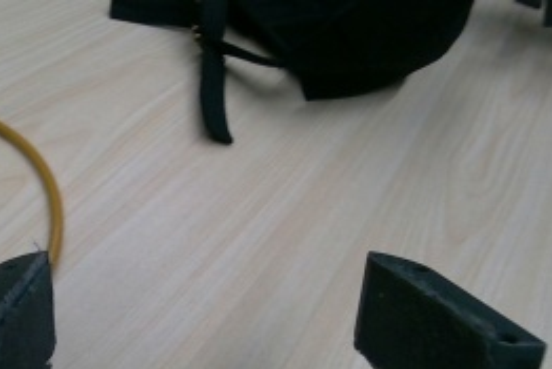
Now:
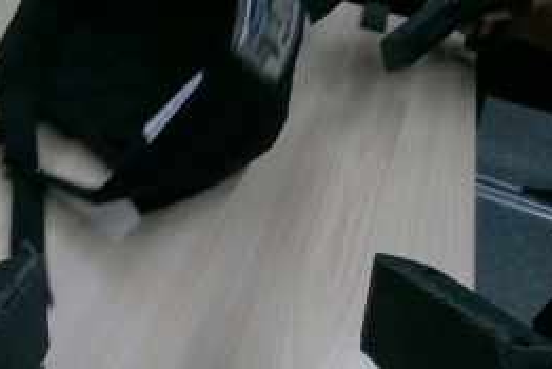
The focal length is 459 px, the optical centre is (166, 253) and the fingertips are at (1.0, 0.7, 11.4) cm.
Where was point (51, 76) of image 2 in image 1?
out of view
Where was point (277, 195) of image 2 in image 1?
[430, 111]
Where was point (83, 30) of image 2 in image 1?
out of view
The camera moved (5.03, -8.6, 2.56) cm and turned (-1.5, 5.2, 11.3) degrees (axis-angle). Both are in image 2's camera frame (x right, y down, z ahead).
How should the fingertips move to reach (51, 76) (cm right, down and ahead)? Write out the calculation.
Match in image 1: out of view, so can't triangulate
Estimated depth ≈ 28.9 cm
Right of the camera = (x − centre x) × depth ÷ focal length = (51 − 166) × 28.9 ÷ 459 = -7.2 cm
Down from the camera = (y − centre y) × depth ÷ focal length = (76 − 253) × 28.9 ÷ 459 = -11.1 cm
Offset = (right, down, depth) − fingertips = (-7.2, -11.1, 28.9) − (1.0, 0.7, 11.4) = (-8.2, -11.8, 17.5) cm
Between the fingers? no
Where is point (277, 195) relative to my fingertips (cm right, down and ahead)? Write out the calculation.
Match in image 1: (430, 111)
Lens distortion: small
Without the rotation = (430, 111) rotated by (1.5, -5.2, -11.3) degrees = (347, 61)
Shift in y = 61 − 195 = -134 px
Pixels from centre = 61 − 253 = -192 px
Depth = (focal length × move down − pixels from centre × move ahead) ÷ shift = (459 × (-8.6) − (-192) × 2.56) ÷ (-134) = (-3947.4 − (-491.52)) ÷ (-134) = -3455.88 ÷ (-134) = 25.8 cm
Right of the camera = (x − centre x) × depth ÷ focal length = (277 − 166) × 25.8 ÷ 459 = 6.2 cm
Down from the camera = (y − centre y) × depth ÷ focal length = (195 − 253) × 25.8 ÷ 459 = -3.3 cm
Offset = (right, down, depth) − fingertips = (6.2, -3.3, 25.8) − (1.0, 0.7, 11.4) = (5.2, -4.0, 14.4) cm
Between the fingers? no
